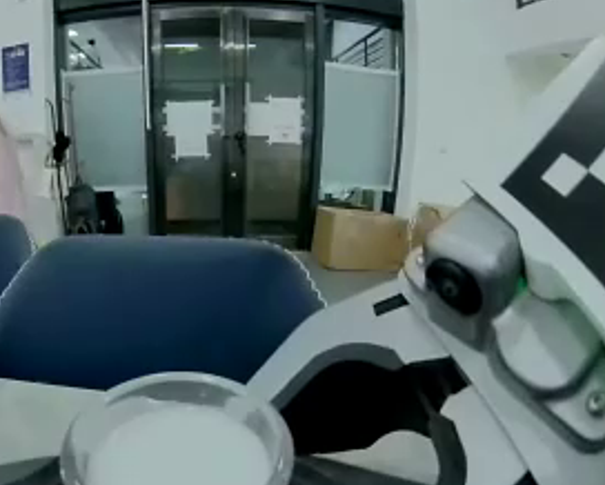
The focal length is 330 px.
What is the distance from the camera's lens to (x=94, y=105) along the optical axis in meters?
2.862

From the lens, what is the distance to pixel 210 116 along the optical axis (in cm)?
326.8

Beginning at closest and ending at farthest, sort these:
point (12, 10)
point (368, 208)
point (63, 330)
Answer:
point (63, 330), point (12, 10), point (368, 208)

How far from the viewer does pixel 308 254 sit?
12.052ft

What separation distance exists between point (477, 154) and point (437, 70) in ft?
3.258

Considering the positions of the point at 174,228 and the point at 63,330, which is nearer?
the point at 63,330

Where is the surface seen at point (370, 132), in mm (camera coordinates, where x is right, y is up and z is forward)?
(757, 1181, 3811)

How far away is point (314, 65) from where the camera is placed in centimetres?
345.9

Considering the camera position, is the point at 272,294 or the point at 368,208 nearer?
the point at 272,294

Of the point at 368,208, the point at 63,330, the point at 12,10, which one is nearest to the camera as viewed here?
the point at 63,330

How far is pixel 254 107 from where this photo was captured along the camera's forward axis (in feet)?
11.111

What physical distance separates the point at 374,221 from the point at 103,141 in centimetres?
276.7

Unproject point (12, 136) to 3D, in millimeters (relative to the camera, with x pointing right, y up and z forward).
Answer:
(-2504, 1107, 2275)

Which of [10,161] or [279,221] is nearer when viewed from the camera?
[10,161]

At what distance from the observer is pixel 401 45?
3664 mm

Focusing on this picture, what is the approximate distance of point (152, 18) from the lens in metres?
2.878

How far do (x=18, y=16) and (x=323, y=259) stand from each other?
3.812 m

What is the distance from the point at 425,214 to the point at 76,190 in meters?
3.266

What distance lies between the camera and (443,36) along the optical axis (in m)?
3.501

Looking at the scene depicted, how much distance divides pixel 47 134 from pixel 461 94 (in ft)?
13.599

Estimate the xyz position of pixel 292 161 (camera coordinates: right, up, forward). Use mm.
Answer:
(-85, 845, 3611)

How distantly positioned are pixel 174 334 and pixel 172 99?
3412mm

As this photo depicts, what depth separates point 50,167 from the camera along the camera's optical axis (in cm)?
222.2
